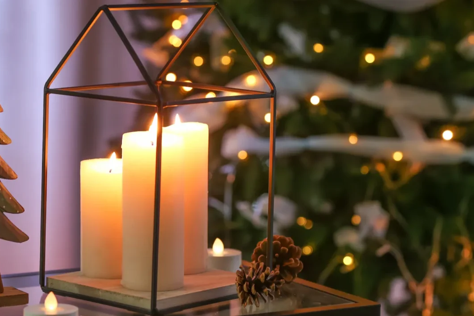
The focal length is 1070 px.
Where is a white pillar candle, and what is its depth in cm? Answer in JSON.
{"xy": [144, 211], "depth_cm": 89.1}
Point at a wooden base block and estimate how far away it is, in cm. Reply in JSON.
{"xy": [143, 298], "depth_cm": 88.0}
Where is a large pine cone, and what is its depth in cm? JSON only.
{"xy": [281, 257], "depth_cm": 101.1}
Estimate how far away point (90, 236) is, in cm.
95.1
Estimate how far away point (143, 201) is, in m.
0.891
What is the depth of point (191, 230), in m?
0.962
